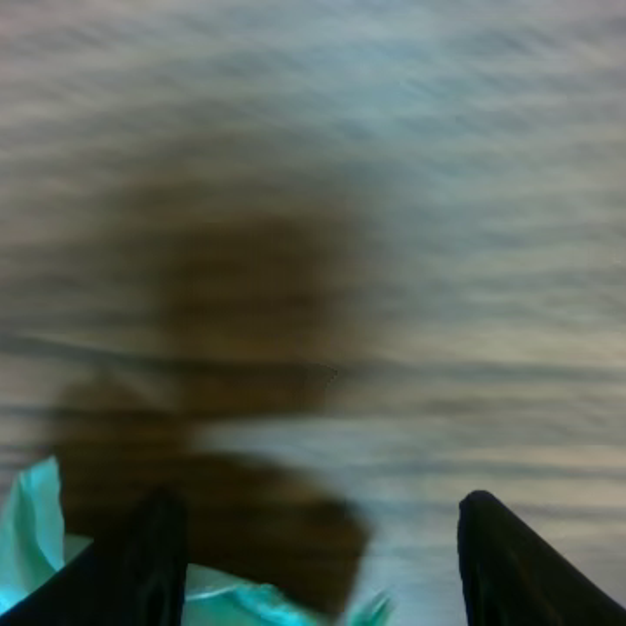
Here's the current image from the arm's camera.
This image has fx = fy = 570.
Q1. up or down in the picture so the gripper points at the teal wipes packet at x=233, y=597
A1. down

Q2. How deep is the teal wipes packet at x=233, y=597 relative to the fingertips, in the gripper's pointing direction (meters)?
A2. 0.008 metres

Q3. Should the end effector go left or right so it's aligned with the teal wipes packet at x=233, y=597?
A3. left

